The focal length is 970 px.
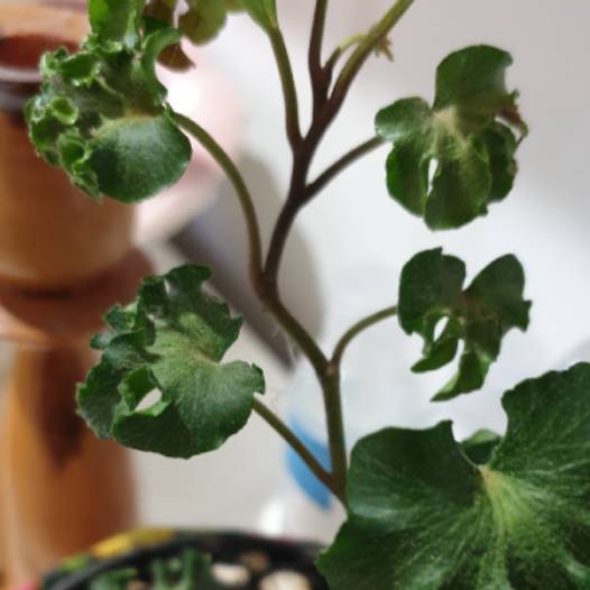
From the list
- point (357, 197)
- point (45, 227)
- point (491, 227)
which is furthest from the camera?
point (357, 197)

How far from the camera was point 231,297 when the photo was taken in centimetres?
55

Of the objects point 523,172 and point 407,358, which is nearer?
point 523,172

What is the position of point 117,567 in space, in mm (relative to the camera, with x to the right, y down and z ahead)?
(-58, 90, 319)

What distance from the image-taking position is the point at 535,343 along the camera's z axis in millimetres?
377

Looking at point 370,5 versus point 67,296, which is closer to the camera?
point 67,296

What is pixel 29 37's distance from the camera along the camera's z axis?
0.98 feet

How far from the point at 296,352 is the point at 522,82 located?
136 mm

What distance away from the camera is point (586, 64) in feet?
1.02

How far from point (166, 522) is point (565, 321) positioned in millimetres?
212

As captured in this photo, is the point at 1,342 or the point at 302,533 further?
the point at 1,342

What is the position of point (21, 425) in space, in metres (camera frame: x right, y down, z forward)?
(-0.10, 0.05, 0.37)

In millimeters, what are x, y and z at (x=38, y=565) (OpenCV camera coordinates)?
(-101, 107, 384)

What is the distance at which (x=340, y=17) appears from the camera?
1.32 ft

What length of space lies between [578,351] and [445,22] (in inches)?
5.3

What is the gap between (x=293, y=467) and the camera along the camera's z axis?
432 millimetres

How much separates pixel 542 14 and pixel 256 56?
0.21 metres

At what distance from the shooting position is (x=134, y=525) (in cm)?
40

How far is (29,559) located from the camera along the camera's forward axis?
38cm

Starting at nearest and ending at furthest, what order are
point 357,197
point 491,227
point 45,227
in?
point 45,227, point 491,227, point 357,197

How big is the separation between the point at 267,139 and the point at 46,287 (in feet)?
0.67

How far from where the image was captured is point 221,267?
1.86 ft

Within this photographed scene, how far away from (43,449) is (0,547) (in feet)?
0.22
